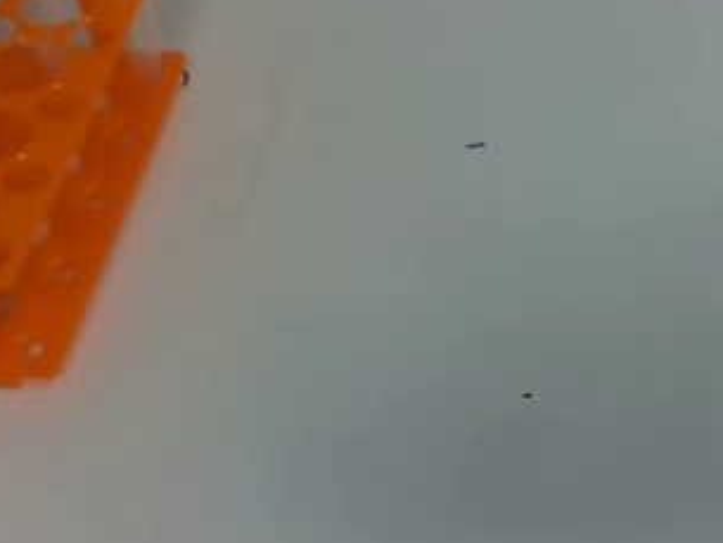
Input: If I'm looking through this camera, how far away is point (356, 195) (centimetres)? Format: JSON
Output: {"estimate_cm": 53.5}
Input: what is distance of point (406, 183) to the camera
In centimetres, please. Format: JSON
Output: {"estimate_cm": 53.6}
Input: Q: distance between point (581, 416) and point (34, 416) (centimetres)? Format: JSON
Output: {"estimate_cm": 17.8}
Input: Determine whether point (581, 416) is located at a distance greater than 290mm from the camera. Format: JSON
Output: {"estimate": true}
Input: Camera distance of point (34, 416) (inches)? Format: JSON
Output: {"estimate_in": 19.1}
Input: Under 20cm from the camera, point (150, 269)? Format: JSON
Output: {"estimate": false}
